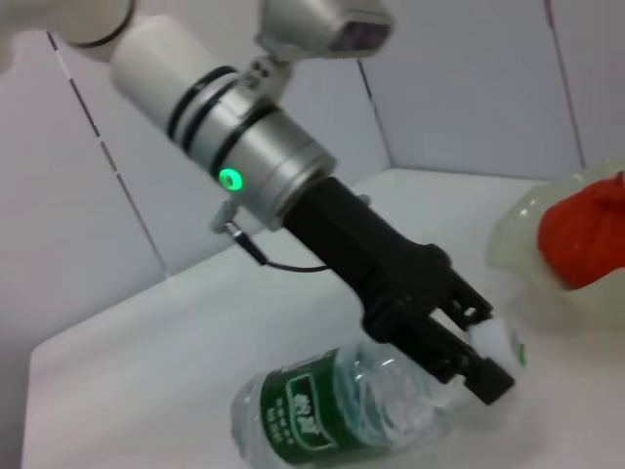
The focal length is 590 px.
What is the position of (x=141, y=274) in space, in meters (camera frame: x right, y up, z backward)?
(-0.259, -0.056, -0.864)

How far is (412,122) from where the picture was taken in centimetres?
88.5

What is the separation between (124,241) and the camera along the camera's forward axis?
2.774ft

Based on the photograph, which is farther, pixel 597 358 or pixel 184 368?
pixel 184 368

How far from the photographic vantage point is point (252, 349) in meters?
0.567

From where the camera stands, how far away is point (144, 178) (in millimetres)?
842

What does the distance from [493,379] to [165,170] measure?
0.648 meters

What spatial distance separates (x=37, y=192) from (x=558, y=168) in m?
0.646

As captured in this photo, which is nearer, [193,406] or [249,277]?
[193,406]

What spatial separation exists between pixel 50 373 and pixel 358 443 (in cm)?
48.9

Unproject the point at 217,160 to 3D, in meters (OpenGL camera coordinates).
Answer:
(-0.058, 0.043, -0.339)

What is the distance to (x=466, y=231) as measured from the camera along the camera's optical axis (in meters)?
0.642

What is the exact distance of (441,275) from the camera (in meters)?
0.325

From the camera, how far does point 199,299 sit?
0.748 m

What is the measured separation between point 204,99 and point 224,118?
0.052 ft

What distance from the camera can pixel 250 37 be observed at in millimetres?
858

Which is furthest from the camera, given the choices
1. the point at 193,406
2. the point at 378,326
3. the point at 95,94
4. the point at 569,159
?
the point at 95,94

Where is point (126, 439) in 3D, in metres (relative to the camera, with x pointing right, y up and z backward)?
(-0.161, -0.170, -0.499)

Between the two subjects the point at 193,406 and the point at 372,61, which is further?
the point at 372,61

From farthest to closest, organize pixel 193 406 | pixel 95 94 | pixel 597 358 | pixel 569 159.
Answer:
pixel 95 94, pixel 569 159, pixel 193 406, pixel 597 358

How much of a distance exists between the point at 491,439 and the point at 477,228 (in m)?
0.325

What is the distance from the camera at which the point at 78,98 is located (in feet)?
2.569

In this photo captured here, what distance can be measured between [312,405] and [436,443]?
0.256 feet
